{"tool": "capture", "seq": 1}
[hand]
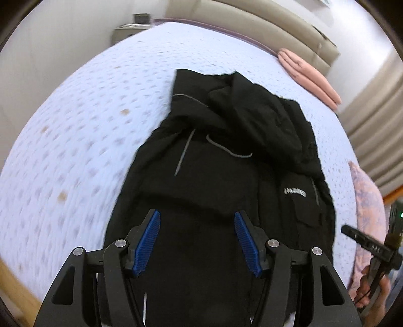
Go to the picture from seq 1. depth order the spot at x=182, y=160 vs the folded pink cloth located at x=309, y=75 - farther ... The folded pink cloth located at x=309, y=75.
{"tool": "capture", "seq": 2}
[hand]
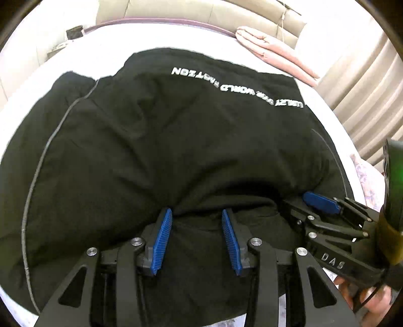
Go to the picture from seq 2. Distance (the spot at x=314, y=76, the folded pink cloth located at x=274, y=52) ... 42.9 cm.
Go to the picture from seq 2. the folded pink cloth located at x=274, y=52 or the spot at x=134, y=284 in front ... The spot at x=134, y=284.
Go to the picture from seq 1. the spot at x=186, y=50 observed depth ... 59.5 cm.
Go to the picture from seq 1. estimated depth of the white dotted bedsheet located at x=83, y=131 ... 28.0 cm.
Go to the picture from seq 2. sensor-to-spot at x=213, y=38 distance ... 69.0 cm.
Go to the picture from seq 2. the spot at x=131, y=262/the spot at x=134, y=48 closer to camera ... The spot at x=131, y=262.
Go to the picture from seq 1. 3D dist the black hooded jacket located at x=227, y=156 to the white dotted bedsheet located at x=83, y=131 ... 32.9 cm.
